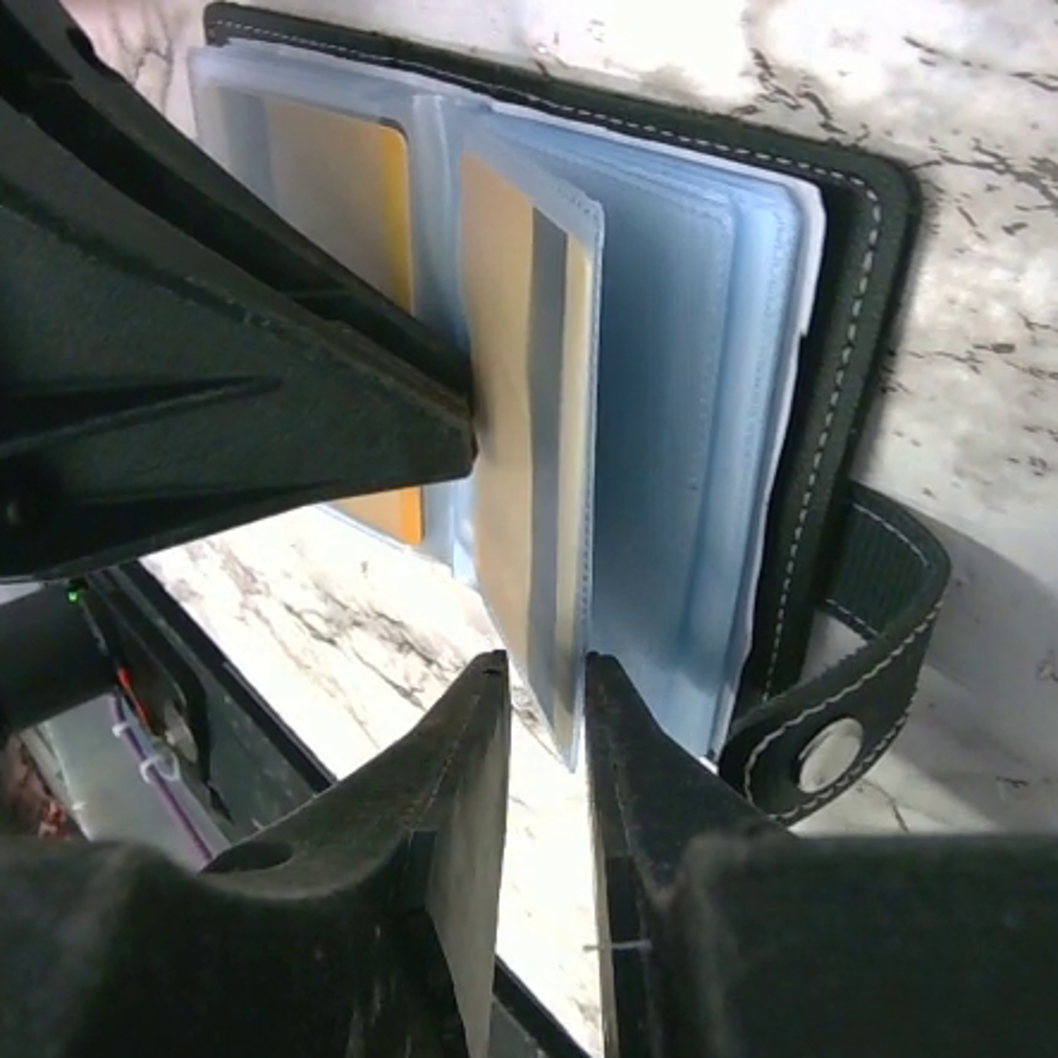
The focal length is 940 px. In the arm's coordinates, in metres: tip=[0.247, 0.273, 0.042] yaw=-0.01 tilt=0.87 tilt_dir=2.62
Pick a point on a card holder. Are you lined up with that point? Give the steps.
Card holder: pixel (822, 521)
Going straight down, the gripper lands at: (635, 624)
Gap right in the image ≈ 0.033 m
Gap up in the image ≈ 0.029 m
Image right, in the arm's axes = (cos(yaw), sin(yaw)) = (cos(-0.01), sin(-0.01)) = (1.000, -0.010)
Image up, in the arm's axes = (-sin(yaw), cos(yaw)) = (0.010, 1.000)
Move = gap right · image right + gap up · image up = 0.033 · (1.000, -0.010) + 0.029 · (0.010, 1.000) = (0.033, 0.029) m
Target = tip + move = (0.247, 0.273) + (0.033, 0.029) = (0.280, 0.302) m
Length of the move = √(0.033² + 0.029²) = 0.044 m
Lined up (within 0.02 m)? 0.044 ≥ 0.02, so no
